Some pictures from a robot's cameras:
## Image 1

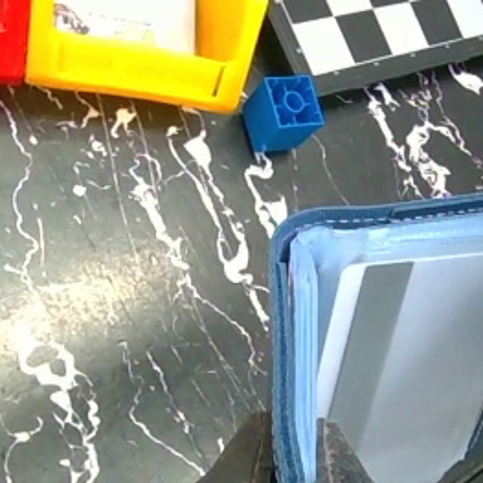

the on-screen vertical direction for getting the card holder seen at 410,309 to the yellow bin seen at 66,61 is up
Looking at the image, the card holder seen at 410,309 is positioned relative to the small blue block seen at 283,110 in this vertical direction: down.
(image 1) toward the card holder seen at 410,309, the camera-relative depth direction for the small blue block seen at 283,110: closer
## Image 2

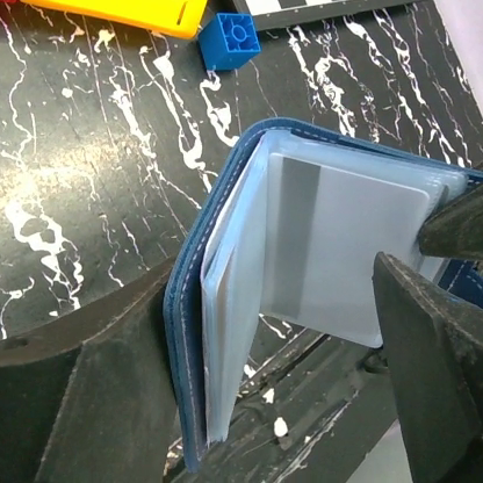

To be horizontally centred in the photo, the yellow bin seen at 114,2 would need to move right.
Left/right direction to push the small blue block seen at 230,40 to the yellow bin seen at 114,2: left.
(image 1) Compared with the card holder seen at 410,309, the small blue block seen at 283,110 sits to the left in the photo.
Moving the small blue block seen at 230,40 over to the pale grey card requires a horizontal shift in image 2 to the right.
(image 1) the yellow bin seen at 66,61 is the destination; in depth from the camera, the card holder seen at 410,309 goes farther
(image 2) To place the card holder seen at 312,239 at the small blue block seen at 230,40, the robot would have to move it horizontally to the left in the image.
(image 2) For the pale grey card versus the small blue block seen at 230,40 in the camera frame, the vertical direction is down.
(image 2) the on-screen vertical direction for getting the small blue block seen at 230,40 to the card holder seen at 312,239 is down
